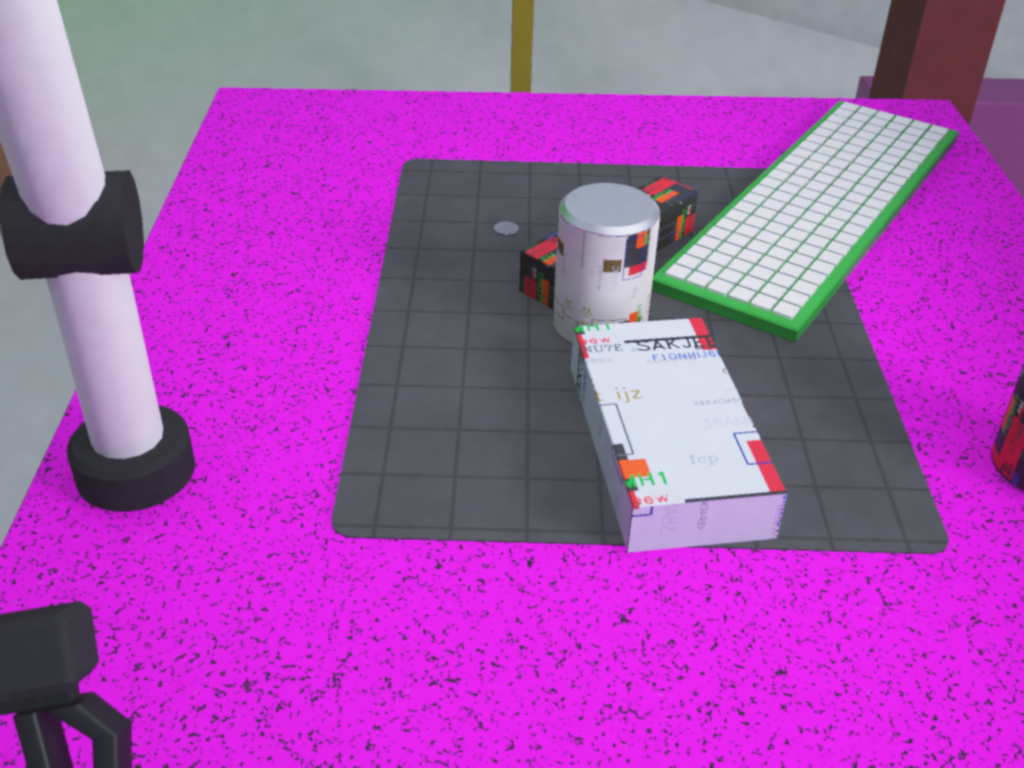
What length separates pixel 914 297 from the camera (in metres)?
0.942

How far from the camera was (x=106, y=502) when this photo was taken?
0.713m

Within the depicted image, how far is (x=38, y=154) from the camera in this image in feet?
1.869

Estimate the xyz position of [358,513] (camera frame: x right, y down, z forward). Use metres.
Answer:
(-0.099, 0.083, 0.725)

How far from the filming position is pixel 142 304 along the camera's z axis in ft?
2.978

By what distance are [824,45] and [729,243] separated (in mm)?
2876

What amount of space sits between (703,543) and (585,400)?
146 mm

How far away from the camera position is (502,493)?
74.2cm

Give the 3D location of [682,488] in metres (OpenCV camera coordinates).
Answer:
(0.104, 0.064, 0.691)

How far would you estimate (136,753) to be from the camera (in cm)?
58.5

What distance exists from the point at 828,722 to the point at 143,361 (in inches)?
17.68

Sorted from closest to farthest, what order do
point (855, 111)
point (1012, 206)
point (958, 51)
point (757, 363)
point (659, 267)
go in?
point (757, 363) → point (659, 267) → point (1012, 206) → point (855, 111) → point (958, 51)

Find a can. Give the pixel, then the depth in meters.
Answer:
[604, 257], 0.812 meters

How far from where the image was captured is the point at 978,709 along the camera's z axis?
0.619 metres

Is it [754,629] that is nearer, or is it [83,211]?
[83,211]

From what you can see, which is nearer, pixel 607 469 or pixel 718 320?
pixel 607 469

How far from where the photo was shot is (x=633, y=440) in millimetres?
725

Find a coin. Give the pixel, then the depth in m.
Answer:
(506,228), 1.008 m

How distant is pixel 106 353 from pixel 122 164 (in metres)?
2.351
